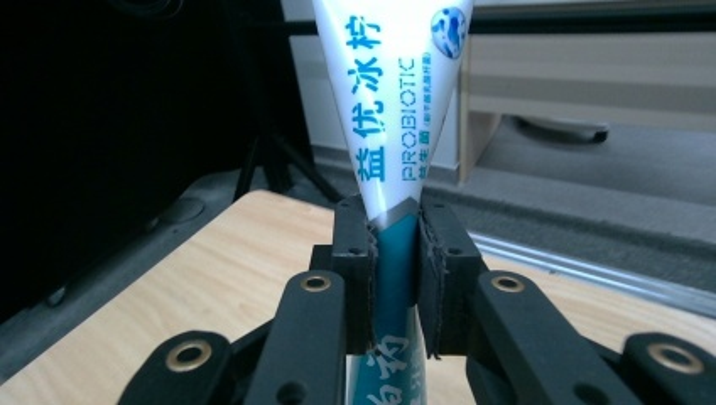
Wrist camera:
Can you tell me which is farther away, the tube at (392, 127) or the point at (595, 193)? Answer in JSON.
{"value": "point at (595, 193)"}
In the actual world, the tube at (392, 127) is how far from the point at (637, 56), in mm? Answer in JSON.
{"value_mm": 1283}
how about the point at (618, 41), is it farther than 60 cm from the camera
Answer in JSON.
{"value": true}
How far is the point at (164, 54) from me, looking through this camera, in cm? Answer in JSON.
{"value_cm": 121.0}
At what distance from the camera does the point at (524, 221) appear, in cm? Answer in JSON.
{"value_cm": 132.0}
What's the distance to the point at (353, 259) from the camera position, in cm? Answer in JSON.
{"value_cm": 7.5}
